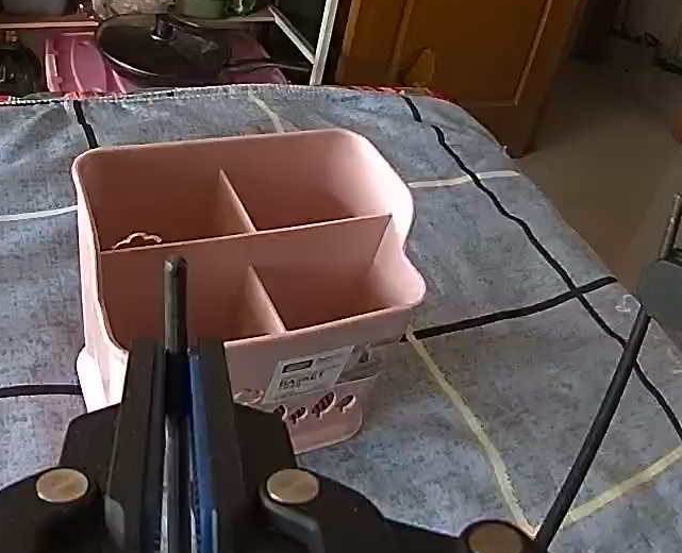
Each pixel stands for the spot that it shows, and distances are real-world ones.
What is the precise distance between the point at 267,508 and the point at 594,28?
3508 millimetres

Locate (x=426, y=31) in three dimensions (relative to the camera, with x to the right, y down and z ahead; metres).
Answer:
(0.242, -0.621, 1.614)

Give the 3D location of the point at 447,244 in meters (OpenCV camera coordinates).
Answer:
(0.084, -0.024, 0.509)

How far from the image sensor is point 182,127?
541 mm

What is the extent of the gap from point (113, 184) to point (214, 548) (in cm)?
23.4

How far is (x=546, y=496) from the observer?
36.6cm

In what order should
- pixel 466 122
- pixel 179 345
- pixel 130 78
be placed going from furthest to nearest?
pixel 130 78 > pixel 466 122 > pixel 179 345

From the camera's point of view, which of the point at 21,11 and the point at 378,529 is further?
the point at 21,11

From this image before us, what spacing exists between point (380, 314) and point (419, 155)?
0.346 m

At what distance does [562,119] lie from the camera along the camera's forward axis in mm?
2525

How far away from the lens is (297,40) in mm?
1483

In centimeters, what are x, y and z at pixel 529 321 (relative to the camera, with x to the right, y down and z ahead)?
(14.2, 3.6, 47.6)

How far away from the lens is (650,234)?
2077mm

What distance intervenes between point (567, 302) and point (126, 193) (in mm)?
357

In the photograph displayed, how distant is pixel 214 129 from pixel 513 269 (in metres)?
0.279

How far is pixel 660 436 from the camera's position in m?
0.417

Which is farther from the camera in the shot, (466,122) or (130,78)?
(130,78)

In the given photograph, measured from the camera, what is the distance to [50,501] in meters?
0.075

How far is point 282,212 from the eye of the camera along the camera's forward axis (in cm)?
33.9

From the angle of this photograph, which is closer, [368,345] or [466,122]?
[368,345]

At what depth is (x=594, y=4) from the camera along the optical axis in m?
2.946

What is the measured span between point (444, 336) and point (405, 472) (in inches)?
4.46

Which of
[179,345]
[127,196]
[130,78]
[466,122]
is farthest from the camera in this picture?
[130,78]
